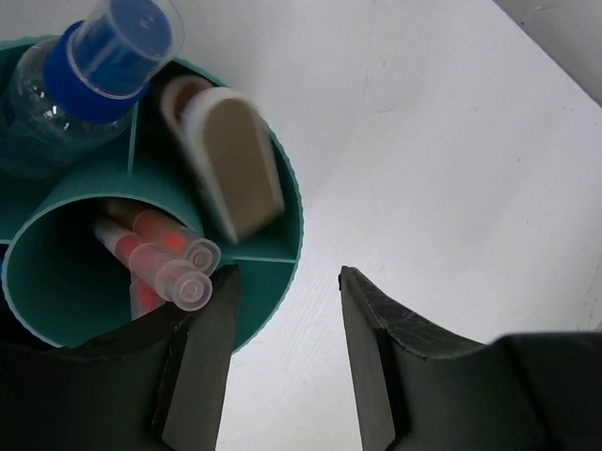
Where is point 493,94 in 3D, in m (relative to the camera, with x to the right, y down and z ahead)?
(0.147, -0.105, 0.281)

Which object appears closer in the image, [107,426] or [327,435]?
[107,426]

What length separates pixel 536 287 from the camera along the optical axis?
39.4 cm

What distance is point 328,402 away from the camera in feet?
1.179

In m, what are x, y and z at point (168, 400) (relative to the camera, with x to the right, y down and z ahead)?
(-0.026, 0.033, 0.071)

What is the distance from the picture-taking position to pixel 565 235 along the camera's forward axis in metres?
0.377

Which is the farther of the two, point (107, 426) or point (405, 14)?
point (405, 14)

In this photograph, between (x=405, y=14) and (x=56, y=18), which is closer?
(x=56, y=18)

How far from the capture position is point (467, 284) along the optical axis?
0.356 m

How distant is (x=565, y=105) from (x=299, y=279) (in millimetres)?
269

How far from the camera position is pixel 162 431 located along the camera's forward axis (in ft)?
0.236

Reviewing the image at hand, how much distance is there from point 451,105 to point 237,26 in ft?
0.535

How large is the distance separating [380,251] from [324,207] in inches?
2.69

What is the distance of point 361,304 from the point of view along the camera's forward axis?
9.8 cm

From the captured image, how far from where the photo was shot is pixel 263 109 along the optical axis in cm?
23.1

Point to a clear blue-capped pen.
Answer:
[105,54]

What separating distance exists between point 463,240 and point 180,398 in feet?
1.007

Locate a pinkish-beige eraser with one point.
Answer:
(241, 167)

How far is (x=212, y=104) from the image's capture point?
0.127 meters
